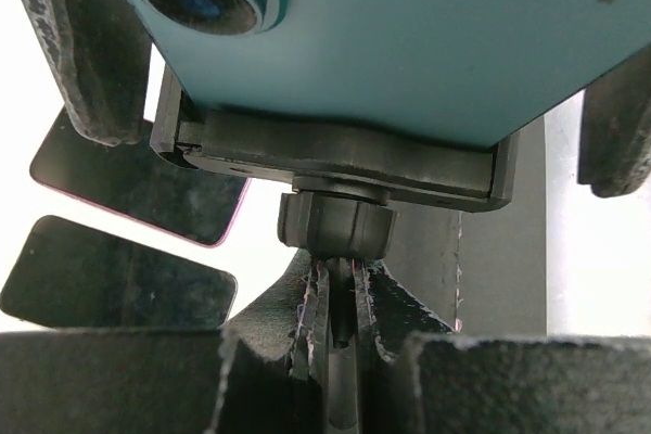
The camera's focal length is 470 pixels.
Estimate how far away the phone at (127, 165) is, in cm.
34.3
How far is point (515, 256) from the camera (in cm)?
35.1
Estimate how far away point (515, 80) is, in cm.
7.9
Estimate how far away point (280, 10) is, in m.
0.064
